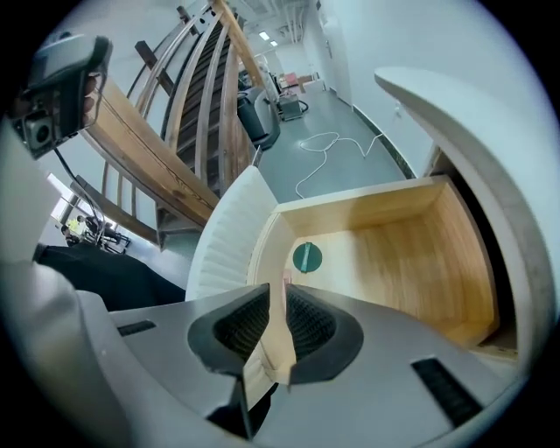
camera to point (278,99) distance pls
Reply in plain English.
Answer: Along the camera's viewing axis, point (278,99) is 161 cm out.
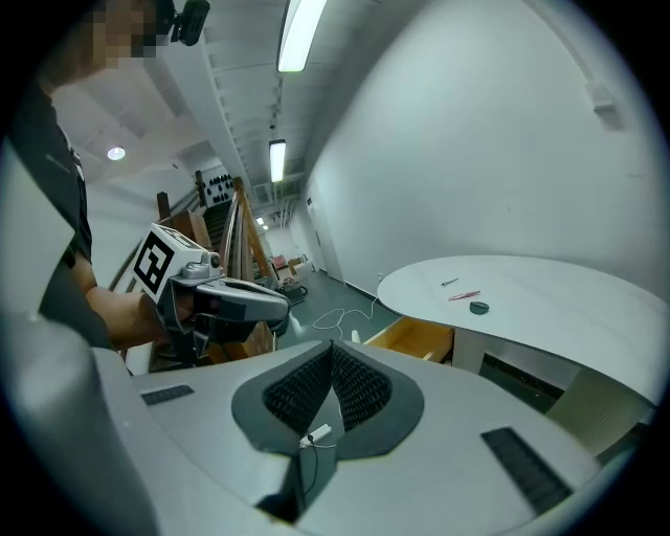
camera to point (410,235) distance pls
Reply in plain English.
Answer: Along the camera's viewing axis, point (410,235) is 112 cm out.
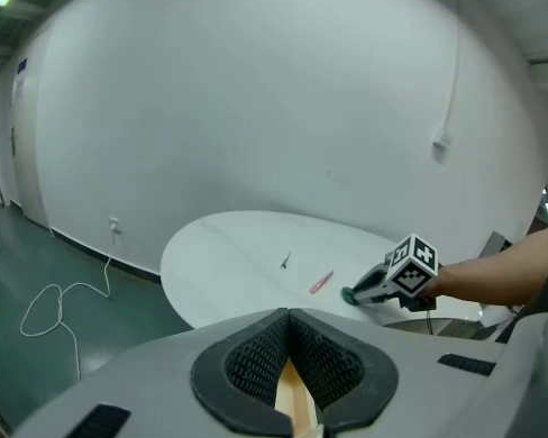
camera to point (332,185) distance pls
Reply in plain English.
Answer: Along the camera's viewing axis, point (332,185) is 74 cm out.
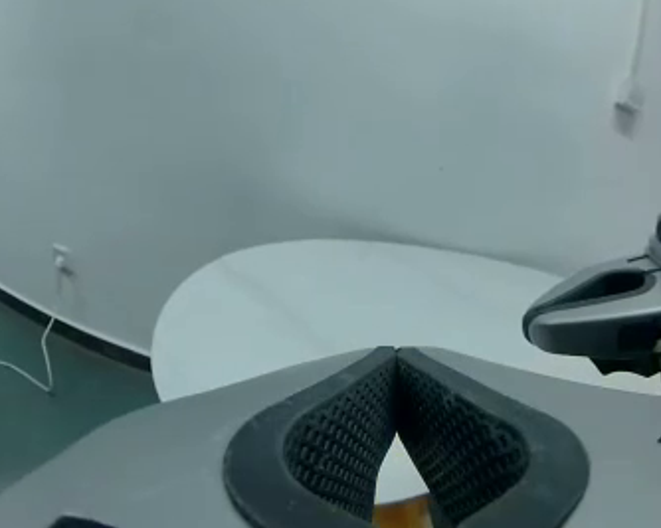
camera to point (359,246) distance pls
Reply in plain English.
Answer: Along the camera's viewing axis, point (359,246) is 73 cm out.
